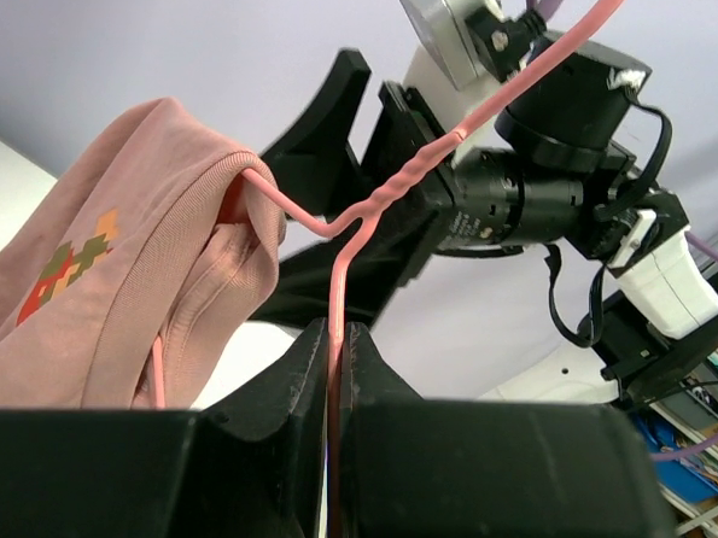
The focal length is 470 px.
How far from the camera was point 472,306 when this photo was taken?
2.564 feet

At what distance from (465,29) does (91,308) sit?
6.91 inches

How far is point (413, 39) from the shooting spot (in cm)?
61.7

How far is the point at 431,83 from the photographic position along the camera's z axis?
0.21 m

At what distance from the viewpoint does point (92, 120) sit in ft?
2.18

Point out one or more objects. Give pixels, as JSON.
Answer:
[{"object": "pink hanger", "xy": [369, 209]}]

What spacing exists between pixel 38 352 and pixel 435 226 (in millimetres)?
163

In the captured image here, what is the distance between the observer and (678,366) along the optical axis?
17.34 inches

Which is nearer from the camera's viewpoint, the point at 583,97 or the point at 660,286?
the point at 583,97

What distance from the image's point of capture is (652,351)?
0.45m

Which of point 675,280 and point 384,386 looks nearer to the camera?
point 384,386

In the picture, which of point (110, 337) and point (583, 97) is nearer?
point (110, 337)

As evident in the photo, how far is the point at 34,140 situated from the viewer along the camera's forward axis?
2.222ft

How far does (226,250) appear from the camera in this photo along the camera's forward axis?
0.626ft

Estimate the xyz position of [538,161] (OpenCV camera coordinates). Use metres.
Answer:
(0.093, -0.056, 0.246)

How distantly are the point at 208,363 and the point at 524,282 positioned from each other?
2.122ft

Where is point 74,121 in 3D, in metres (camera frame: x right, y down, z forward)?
(-0.407, -0.211, 0.665)

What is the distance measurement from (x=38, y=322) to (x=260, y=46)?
0.54 m
